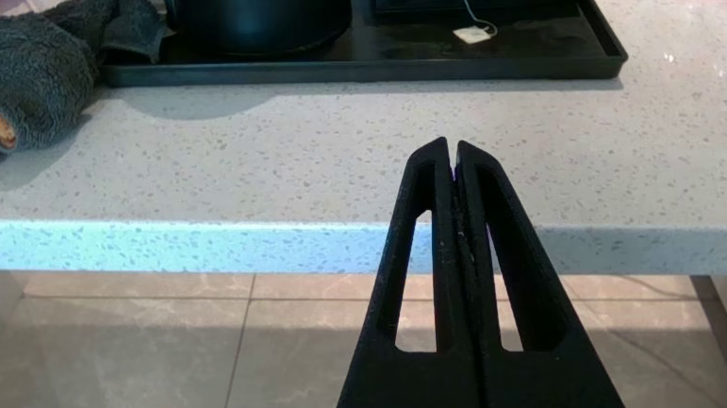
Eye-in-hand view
### how far away is the spot at pixel (167, 329) from the white tag at (471, 33)
Answer in a sentence.
My estimate is 106.9 cm.

### How much distance lies between the spot at pixel (680, 325) and the spot at pixel (684, 143), point to point? Tell me briefly.
Approximately 102.0 cm.

### How far from the camera would you say the white tag at (471, 33) is? Answer in a sentence.
The depth is 45.4 cm.

